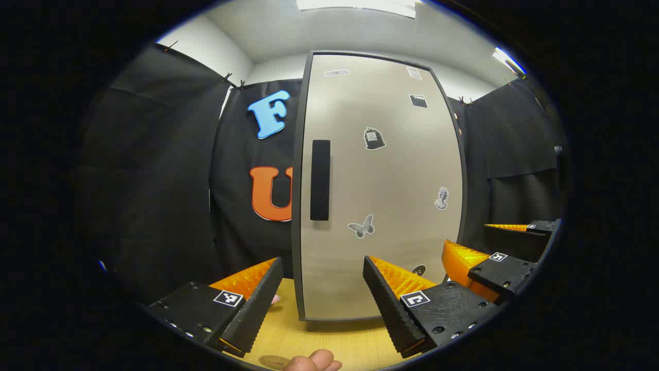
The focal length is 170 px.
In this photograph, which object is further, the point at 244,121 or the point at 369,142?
the point at 244,121

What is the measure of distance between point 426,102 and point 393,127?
0.15m

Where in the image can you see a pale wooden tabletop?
(329, 342)

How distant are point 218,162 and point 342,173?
32.35 inches

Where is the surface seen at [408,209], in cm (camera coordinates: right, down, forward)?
(15.3, 4.9, 28.7)

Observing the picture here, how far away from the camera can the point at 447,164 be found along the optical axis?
293 mm

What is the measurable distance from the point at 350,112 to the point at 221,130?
0.89 meters

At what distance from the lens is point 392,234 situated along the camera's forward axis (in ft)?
0.94

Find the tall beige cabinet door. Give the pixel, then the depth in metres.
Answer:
(381, 190), 0.290 metres

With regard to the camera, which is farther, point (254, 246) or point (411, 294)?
point (254, 246)

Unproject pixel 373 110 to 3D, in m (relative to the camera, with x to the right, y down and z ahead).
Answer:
(0.093, -0.181, 0.301)

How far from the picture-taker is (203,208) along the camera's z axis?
2.250 feet

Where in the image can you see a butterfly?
(361, 226)

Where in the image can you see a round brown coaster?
(273,361)

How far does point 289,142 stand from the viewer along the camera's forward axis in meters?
0.82

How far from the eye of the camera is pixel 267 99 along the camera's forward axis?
33.98 inches

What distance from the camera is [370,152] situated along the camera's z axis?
11.57 inches

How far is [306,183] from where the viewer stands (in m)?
0.29

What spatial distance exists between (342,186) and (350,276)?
20.7 centimetres

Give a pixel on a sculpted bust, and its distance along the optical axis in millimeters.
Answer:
(441, 198), 288 millimeters

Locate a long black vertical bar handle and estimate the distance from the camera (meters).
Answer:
(319, 180), 0.272 meters

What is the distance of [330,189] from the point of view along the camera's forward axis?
289mm

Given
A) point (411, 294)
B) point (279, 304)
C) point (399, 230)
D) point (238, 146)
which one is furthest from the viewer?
point (238, 146)
